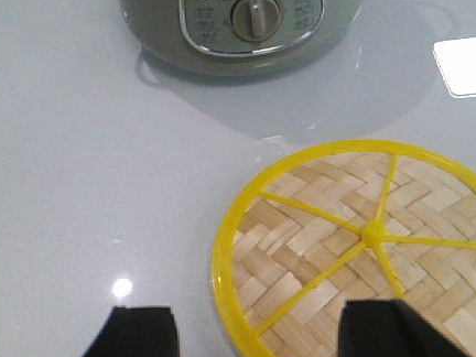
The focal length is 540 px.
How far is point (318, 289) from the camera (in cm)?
35.0
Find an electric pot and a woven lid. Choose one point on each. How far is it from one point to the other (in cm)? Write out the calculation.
Electric pot: at (216, 9), depth ≈ 43.8 cm
Woven lid: at (348, 219), depth ≈ 37.5 cm
Difference across the image ≈ 19.2 cm
Depth difference = 43.8 - 37.5 = 6.3 cm
Distance = √(difference across the image² + depth difference²) = √(19.2² + 6.3²) = 20.2 cm
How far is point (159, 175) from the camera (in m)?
0.464
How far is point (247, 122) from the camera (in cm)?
49.5
